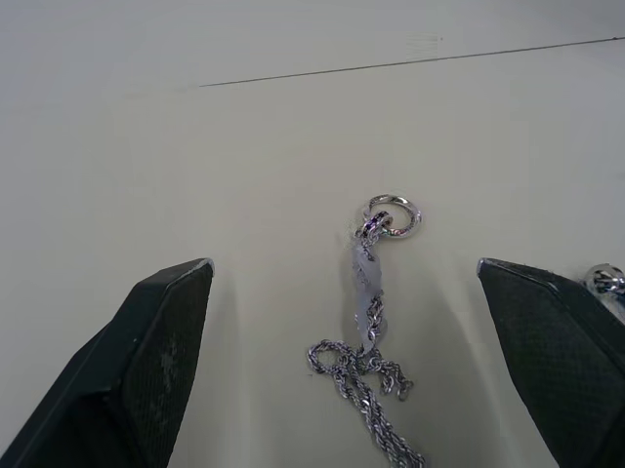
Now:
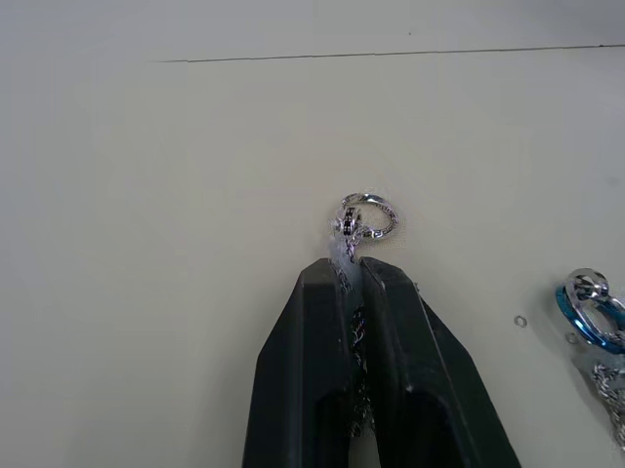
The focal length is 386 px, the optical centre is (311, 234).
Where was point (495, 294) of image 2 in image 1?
hidden
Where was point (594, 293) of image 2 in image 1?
[610, 288]
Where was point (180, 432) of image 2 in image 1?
[247, 432]
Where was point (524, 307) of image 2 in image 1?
hidden
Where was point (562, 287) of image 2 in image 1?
[580, 283]
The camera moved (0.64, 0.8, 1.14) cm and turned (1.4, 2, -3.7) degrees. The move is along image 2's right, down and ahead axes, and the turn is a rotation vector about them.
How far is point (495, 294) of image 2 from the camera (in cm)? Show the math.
Same point in image 1: hidden, so can't triangulate
Depth ~ 10.9 cm
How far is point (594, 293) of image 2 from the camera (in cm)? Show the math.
Same point in image 1: (610, 288)
Lens distortion: small
With the camera's turn undone = (610, 288) rotated by (-1.4, -2, 3.7) degrees = (586, 315)
Disparity in y = 315 - 293 = 22 px
Pixels from centre = 315 - 234 = 81 px
Depth = (focal length * move down - pixels from centre * move ahead) / disparity = (386 * 0.8 - 81 * 1.14) / 22 = (308.8 - 92.34) / 22 = 216.46 / 22 = 9.8 cm
